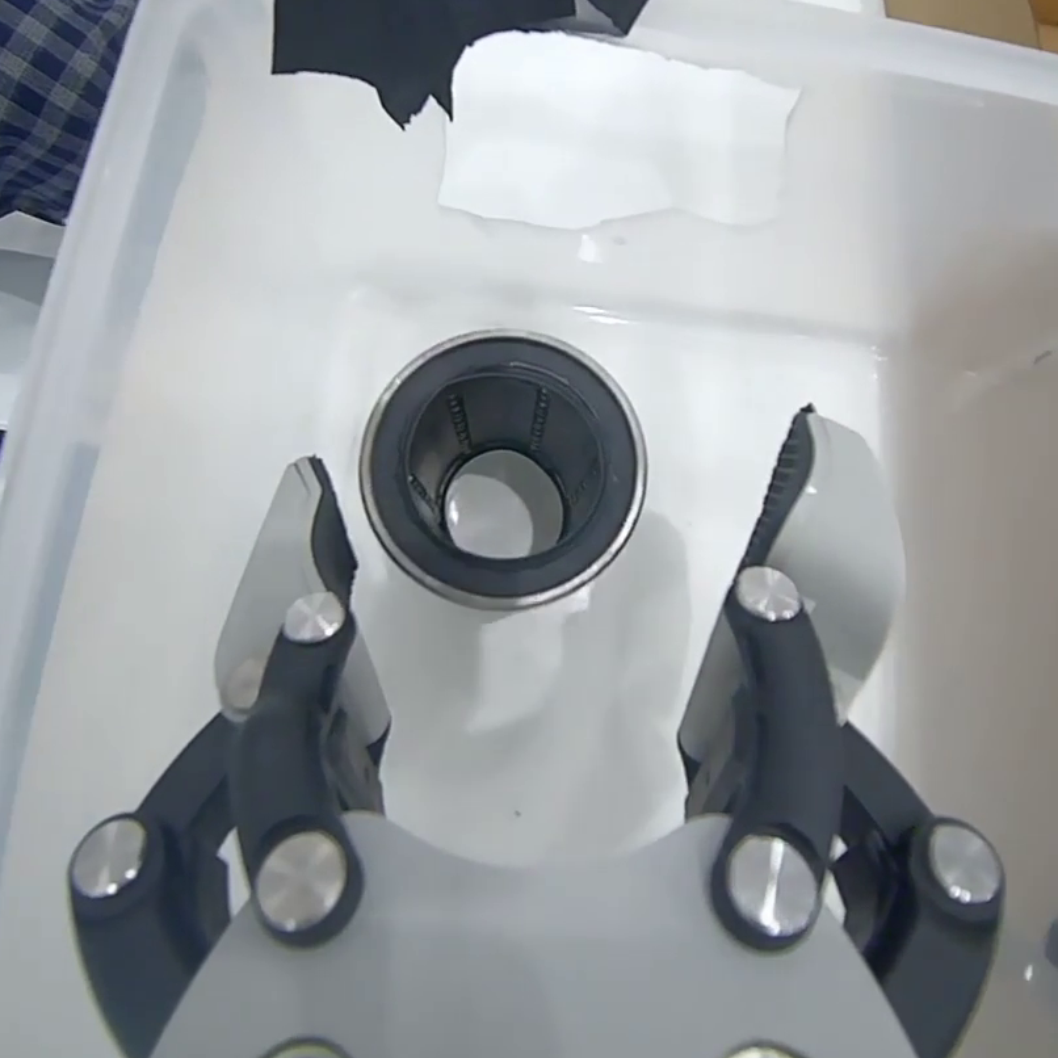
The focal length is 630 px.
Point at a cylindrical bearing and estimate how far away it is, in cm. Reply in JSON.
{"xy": [519, 416], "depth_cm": 13.8}
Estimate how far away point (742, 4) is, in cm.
10.3
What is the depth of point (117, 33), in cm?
32.6
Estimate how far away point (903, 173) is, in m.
0.132
